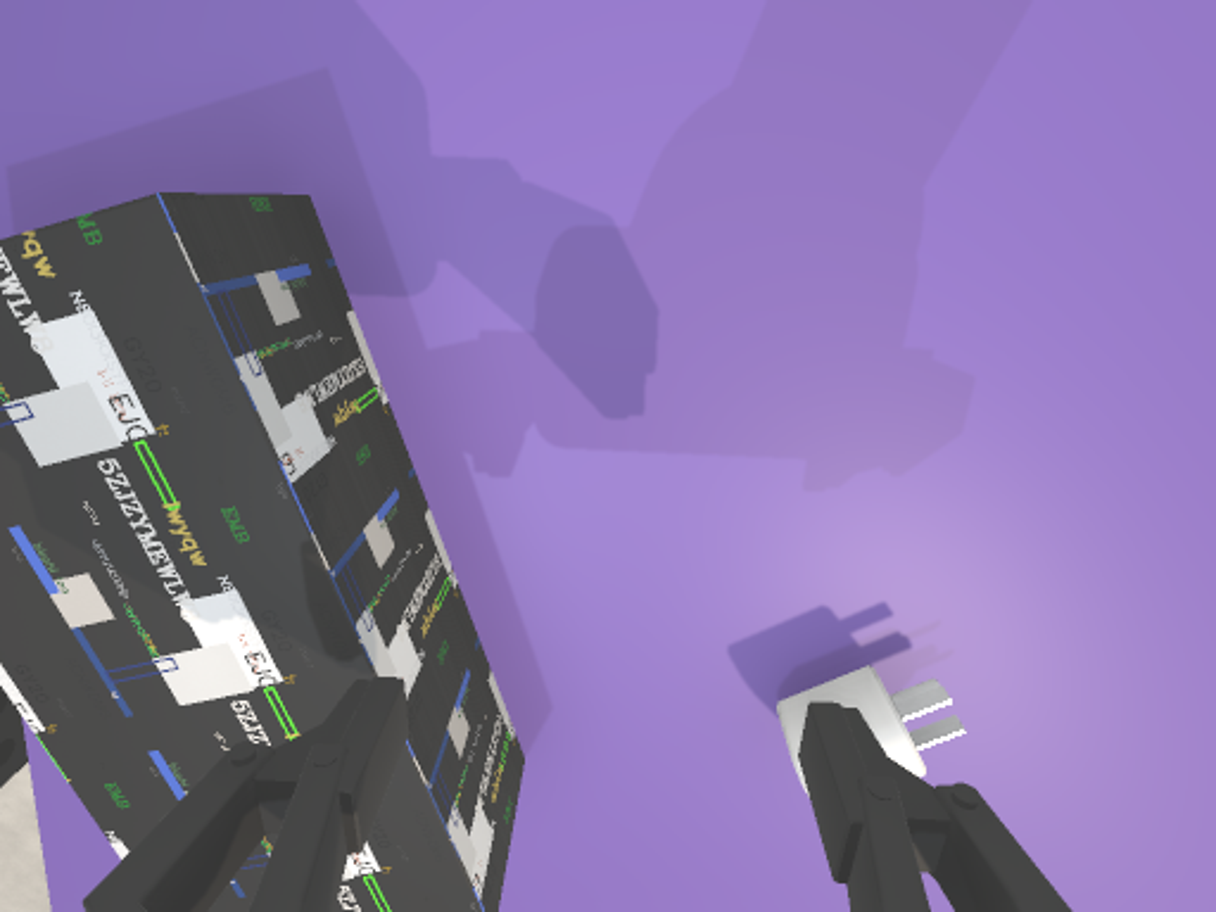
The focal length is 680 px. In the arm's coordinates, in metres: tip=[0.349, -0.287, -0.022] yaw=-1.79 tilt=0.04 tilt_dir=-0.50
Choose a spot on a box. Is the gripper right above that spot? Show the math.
Box: pixel (229, 537)
Going straight down, the gripper lands at: (610, 549)
Offset right in the image ≈ -0.082 m
Offset up in the image ≈ 0.033 m
Image right, in the arm's axes = (cos(yaw), sin(yaw)) = (cos(-1.79), sin(-1.79)) = (-0.217, -0.976)
Image up, in the arm's axes = (-sin(yaw), cos(yaw)) = (0.976, -0.217)
Move = offset right * image right + offset up * image up = -0.082 * (-0.217, -0.976) + 0.033 * (0.976, -0.217) = (0.050, 0.073) m
Target = tip + move = (0.349, -0.287) + (0.050, 0.073) = (0.399, -0.214) m
Distance to move = sqrt(0.050^2 + 0.073^2) = 0.088 m
Lined up (within 0.02 m)? 0.088 >= 0.02, so no
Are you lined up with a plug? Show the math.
Plug: pixel (877, 713)
Going straight down, the gripper lands at: (610, 549)
Offset right in the image ≈ 0.084 m
Offset up in the image ≈ -0.038 m
Image right, in the arm's axes = (cos(yaw), sin(yaw)) = (cos(-1.79), sin(-1.79)) = (-0.217, -0.976)
Image up, in the arm's axes = (-sin(yaw), cos(yaw)) = (0.976, -0.217)
Move = offset right * image right + offset up * image up = 0.084 * (-0.217, -0.976) + (-0.038) * (0.976, -0.217) = (-0.055, -0.074) m
Target = tip + move = (0.349, -0.287) + (-0.055, -0.074) = (0.294, -0.361) m
Distance to move = sqrt((-0.055)^2 + (-0.074)^2) = 0.092 m
Lined up (within 0.02 m)? 0.092 >= 0.02, so no
